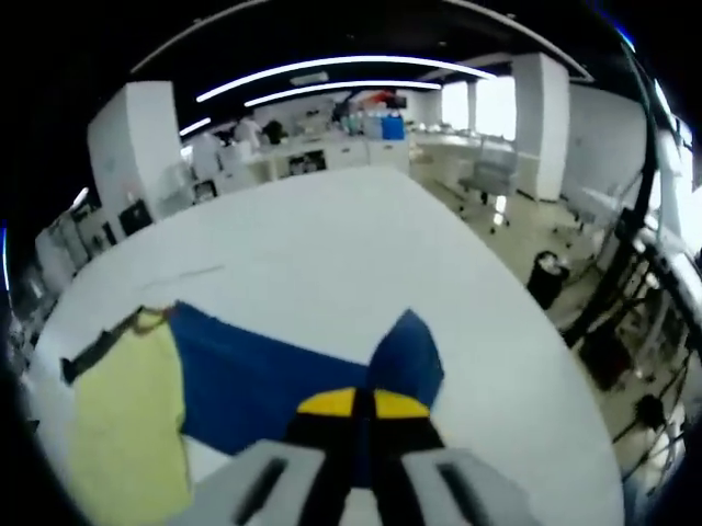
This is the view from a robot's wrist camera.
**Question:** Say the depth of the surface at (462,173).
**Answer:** around 218.4 centimeters

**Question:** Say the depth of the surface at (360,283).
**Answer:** around 27.2 centimeters

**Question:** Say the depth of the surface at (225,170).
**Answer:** around 183.1 centimeters

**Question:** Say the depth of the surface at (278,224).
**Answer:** around 46.3 centimeters

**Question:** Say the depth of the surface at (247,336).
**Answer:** around 23.0 centimeters

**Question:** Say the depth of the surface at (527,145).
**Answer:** around 207.4 centimeters

